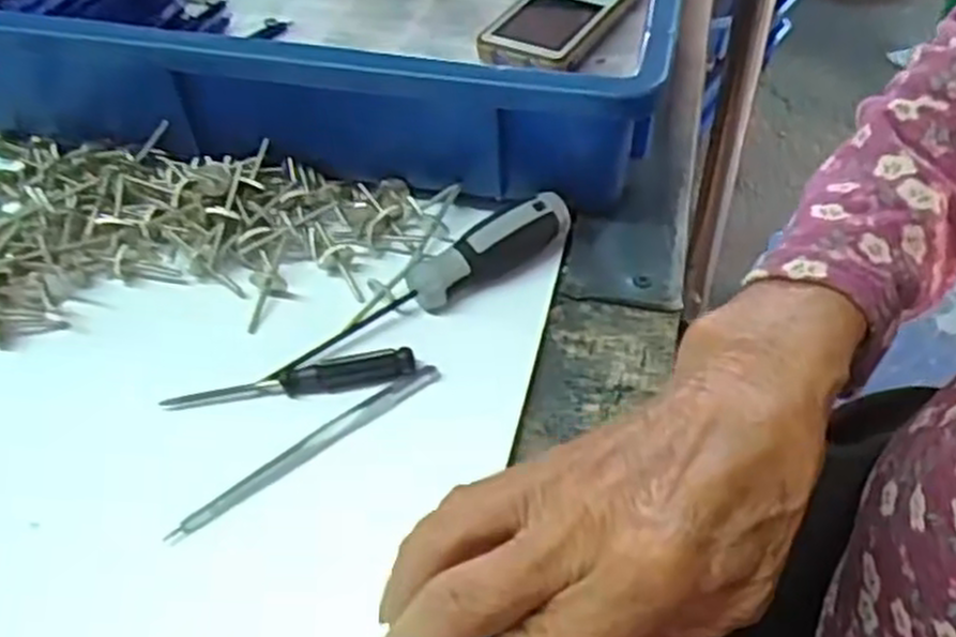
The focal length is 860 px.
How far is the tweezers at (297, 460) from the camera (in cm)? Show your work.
Opposite edges: (167, 540), (434, 368)
Physical size across the view ≈ 11.4 cm
Size in the image = sqrt((434 - 167)^2 + (540 - 368)^2) = 318 px
Distance = focal length * physical size / size in the image = 860 * 11.4 / 318 = 30.8 cm
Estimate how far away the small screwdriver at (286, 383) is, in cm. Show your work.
Opposite edges: (160, 404), (419, 362)
Physical size across the view ≈ 10.0 cm
Size in the image = sqrt((419 - 160)^2 + (404 - 362)^2) = 262 px
Distance = focal length * physical size / size in the image = 860 * 10.0 / 262 = 32.8 cm
